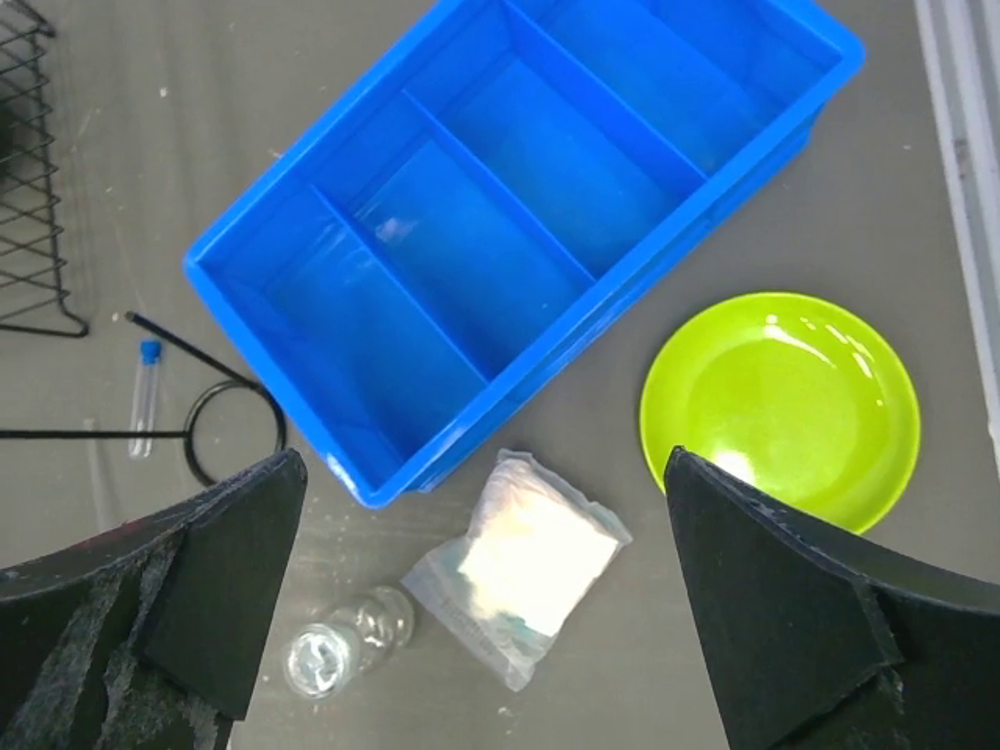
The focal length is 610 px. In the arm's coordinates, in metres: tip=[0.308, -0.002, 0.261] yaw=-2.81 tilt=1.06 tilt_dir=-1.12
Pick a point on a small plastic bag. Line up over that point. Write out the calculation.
Small plastic bag: pixel (505, 585)
Going straight down, the gripper lands at: (571, 478)
Offset right in the image ~ -0.039 m
Offset up in the image ~ -0.064 m
Image right, in the arm's axes = (cos(yaw), sin(yaw)) = (cos(-2.81), sin(-2.81)) = (-0.946, -0.326)
Image up, in the arm's axes = (-sin(yaw), cos(yaw)) = (0.326, -0.946)
Move = offset right * image right + offset up * image up = -0.039 * (-0.946, -0.326) + (-0.064) * (0.326, -0.946) = (0.016, 0.073) m
Goal = tip + move = (0.308, -0.002) + (0.016, 0.073) = (0.324, 0.071) m
Length of the move = sqrt(0.016**2 + 0.073**2) = 0.075 m
Lined up already (within 0.02 m)? 0.075 >= 0.02, so no
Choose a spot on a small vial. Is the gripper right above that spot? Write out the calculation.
Small vial: pixel (341, 647)
Going straight down, the gripper lands at: (571, 478)
Offset right in the image ~ -0.113 m
Offset up in the image ~ -0.088 m
Image right, in the arm's axes = (cos(yaw), sin(yaw)) = (cos(-2.81), sin(-2.81)) = (-0.946, -0.326)
Image up, in the arm's axes = (-sin(yaw), cos(yaw)) = (0.326, -0.946)
Move = offset right * image right + offset up * image up = -0.113 * (-0.946, -0.326) + (-0.088) * (0.326, -0.946) = (0.078, 0.120) m
Goal = tip + move = (0.308, -0.002) + (0.078, 0.120) = (0.386, 0.118) m
Length of the move = sqrt(0.078**2 + 0.120**2) = 0.143 m
Lined up (within 0.02 m)? 0.143 >= 0.02, so no
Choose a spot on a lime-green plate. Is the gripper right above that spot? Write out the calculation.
Lime-green plate: pixel (775, 383)
Going straight down, the gripper lands at: (571, 478)
Offset right in the image ~ 0.123 m
Offset up in the image ~ 0.055 m
Image right, in the arm's axes = (cos(yaw), sin(yaw)) = (cos(-2.81), sin(-2.81)) = (-0.946, -0.326)
Image up, in the arm's axes = (-sin(yaw), cos(yaw)) = (0.326, -0.946)
Move = offset right * image right + offset up * image up = 0.123 * (-0.946, -0.326) + 0.055 * (0.326, -0.946) = (-0.098, -0.092) m
Goal = tip + move = (0.308, -0.002) + (-0.098, -0.092) = (0.210, -0.094) m
Length of the move = sqrt((-0.098)**2 + (-0.092)**2) = 0.134 m
Lined up (within 0.02 m)? 0.134 >= 0.02, so no
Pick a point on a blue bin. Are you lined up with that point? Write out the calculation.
Blue bin: pixel (539, 152)
Going straight down, the gripper lands at: (571, 478)
Offset right in the image ~ -0.017 m
Offset up in the image ~ 0.217 m
Image right, in the arm's axes = (cos(yaw), sin(yaw)) = (cos(-2.81), sin(-2.81)) = (-0.946, -0.326)
Image up, in the arm's axes = (-sin(yaw), cos(yaw)) = (0.326, -0.946)
Move = offset right * image right + offset up * image up = -0.017 * (-0.946, -0.326) + 0.217 * (0.326, -0.946) = (0.087, -0.200) m
Goal = tip + move = (0.308, -0.002) + (0.087, -0.200) = (0.395, -0.202) m
Length of the move = sqrt(0.087**2 + (-0.200)**2) = 0.218 m
Lined up (within 0.02 m)? 0.218 >= 0.02, so no
